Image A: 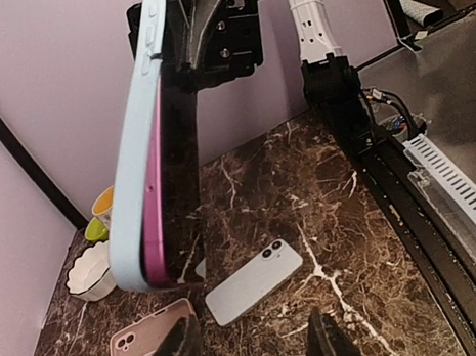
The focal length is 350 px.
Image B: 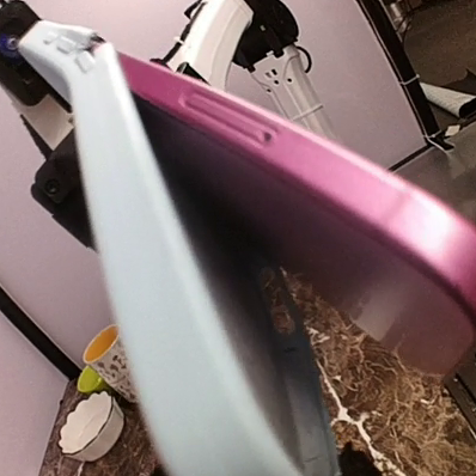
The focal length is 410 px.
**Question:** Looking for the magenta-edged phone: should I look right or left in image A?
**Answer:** left

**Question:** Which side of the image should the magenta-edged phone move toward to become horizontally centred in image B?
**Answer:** left

